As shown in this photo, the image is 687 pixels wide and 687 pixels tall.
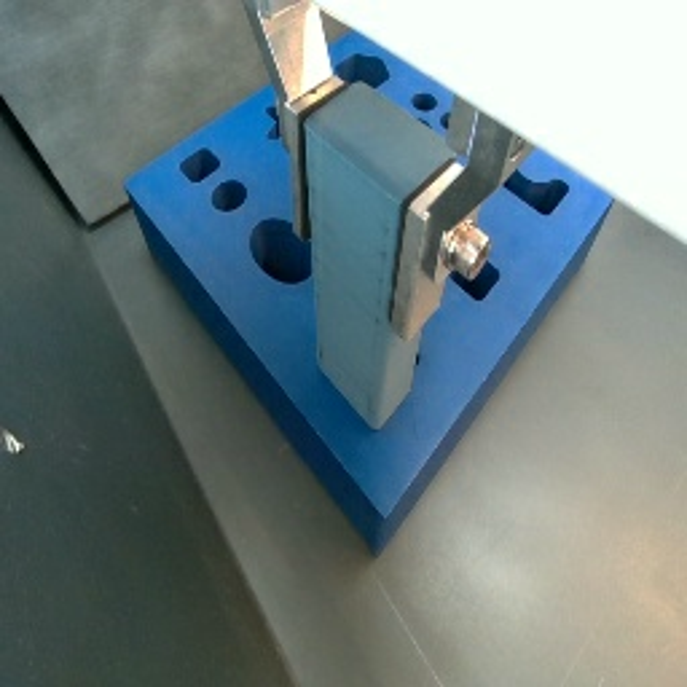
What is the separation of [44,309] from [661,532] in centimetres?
31.4

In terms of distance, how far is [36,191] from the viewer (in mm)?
272

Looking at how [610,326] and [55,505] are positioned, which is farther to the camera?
[610,326]

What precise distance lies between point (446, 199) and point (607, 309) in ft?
0.755

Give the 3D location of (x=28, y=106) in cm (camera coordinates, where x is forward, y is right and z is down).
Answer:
(29.2, -21.5, -12.6)

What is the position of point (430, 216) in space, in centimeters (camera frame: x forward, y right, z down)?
(10.8, 2.4, -2.5)

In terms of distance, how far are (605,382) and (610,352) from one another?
0.063ft

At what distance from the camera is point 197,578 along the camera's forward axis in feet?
0.563

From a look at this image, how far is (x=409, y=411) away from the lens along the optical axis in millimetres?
194

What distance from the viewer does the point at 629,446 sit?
23.6cm

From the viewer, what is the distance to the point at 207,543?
19.9 cm

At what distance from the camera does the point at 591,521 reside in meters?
0.218

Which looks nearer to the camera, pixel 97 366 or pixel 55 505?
pixel 55 505

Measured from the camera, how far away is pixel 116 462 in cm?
16.8

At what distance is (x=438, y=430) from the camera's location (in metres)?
0.189

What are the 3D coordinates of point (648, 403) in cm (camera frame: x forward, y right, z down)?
(24.8, 18.7, 2.6)

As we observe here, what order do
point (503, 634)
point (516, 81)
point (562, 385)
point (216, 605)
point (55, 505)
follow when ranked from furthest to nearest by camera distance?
point (562, 385)
point (503, 634)
point (216, 605)
point (55, 505)
point (516, 81)

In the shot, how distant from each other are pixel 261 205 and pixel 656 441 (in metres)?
0.252

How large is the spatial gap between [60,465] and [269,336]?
101mm

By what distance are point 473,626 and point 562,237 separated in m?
0.167

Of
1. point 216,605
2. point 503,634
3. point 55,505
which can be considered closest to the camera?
point 55,505

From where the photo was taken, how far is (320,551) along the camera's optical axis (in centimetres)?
21.3
